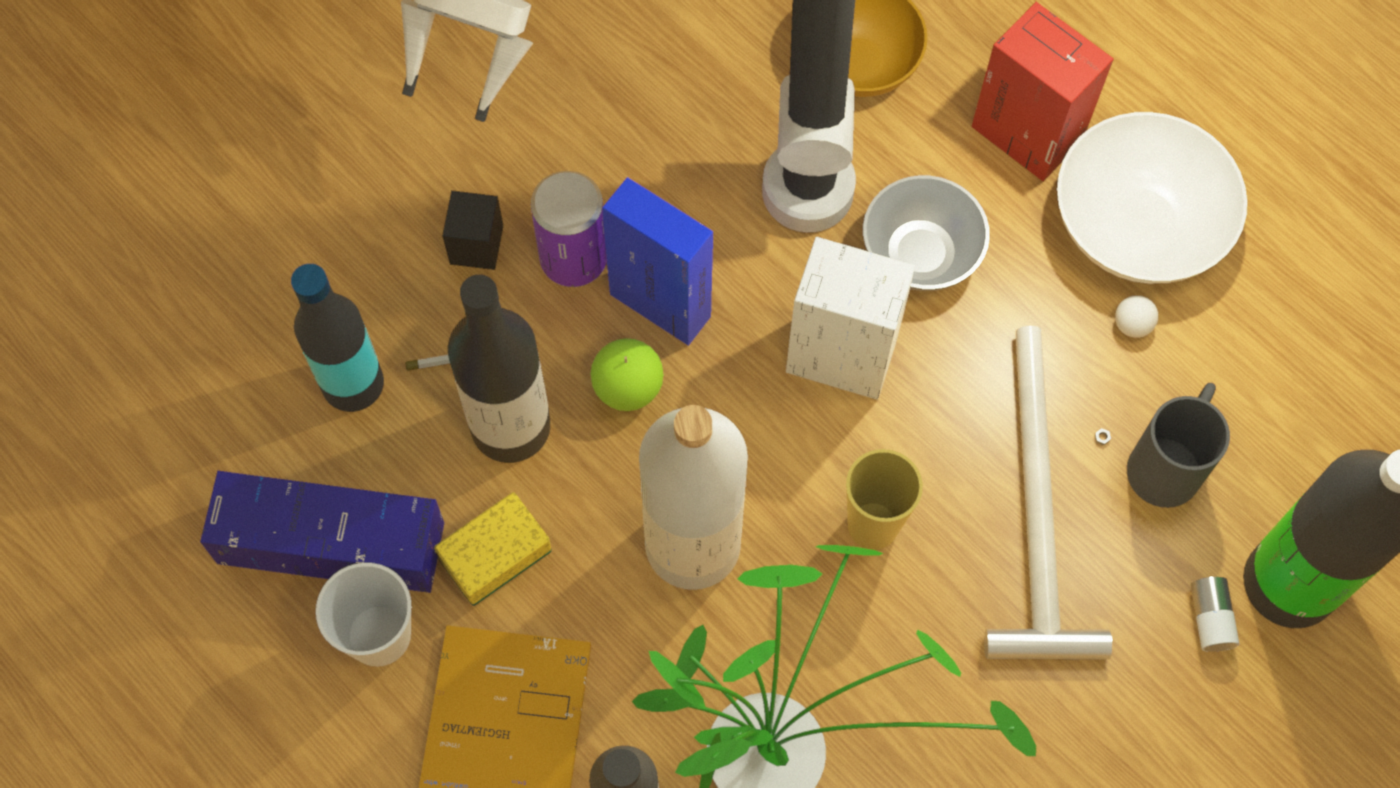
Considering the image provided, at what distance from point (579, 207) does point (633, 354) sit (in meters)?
0.144

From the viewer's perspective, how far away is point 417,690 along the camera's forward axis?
175.7cm

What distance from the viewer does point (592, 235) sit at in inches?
71.55

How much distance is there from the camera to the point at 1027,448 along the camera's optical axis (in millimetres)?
1822

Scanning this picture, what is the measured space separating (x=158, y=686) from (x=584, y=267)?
0.546 m

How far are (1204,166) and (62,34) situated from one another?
115.7 cm

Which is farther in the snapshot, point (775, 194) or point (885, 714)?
point (775, 194)

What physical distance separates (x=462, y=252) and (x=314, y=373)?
0.193 m

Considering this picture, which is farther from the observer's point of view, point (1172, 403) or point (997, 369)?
point (997, 369)

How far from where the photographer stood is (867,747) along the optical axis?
5.708ft

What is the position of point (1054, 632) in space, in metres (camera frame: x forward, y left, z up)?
(1.754, -0.317, -0.213)

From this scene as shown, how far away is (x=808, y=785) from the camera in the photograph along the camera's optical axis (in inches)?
64.46

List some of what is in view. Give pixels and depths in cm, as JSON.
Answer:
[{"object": "bowl", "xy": [1151, 197], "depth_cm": 193.9}, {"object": "ball", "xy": [1136, 316], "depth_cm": 185.4}]

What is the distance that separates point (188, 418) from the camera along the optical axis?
185.2 centimetres

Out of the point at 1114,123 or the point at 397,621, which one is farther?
the point at 1114,123

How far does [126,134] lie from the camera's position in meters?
1.965

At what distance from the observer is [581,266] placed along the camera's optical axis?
73.27 inches

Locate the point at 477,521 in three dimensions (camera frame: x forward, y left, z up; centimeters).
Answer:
(177.7, 20.1, -11.5)
